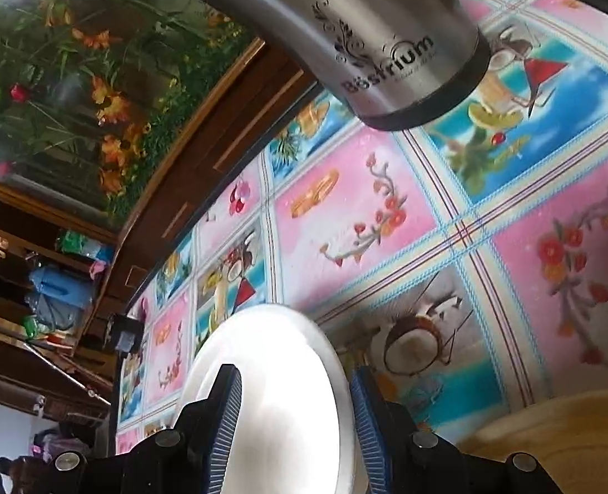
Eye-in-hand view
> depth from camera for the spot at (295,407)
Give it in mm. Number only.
175
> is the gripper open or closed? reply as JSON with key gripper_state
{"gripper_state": "open"}
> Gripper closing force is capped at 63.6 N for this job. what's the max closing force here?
63.6 N
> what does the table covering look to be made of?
printed plastic or vinyl
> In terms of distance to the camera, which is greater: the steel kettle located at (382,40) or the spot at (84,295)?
spot at (84,295)
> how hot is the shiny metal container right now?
Can't tell its temperature from a photo.
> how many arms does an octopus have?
eight
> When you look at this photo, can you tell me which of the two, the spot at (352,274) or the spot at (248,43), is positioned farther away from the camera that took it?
spot at (248,43)
